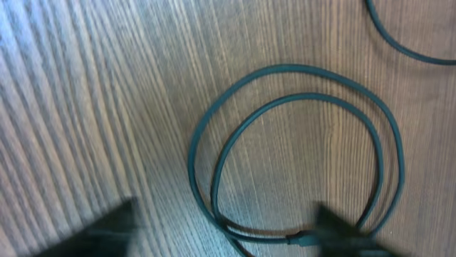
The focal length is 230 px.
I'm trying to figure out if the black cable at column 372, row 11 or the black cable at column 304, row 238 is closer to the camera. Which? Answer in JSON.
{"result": "black cable at column 372, row 11"}
